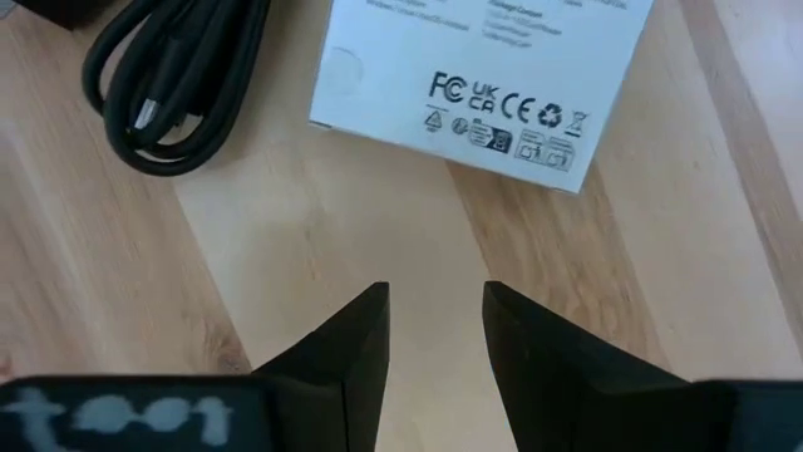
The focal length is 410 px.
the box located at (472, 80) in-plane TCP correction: Right 0.9 cm / up 5.6 cm
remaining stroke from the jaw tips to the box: 2.5 cm
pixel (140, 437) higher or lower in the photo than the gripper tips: Lower
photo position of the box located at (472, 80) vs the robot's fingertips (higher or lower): Higher
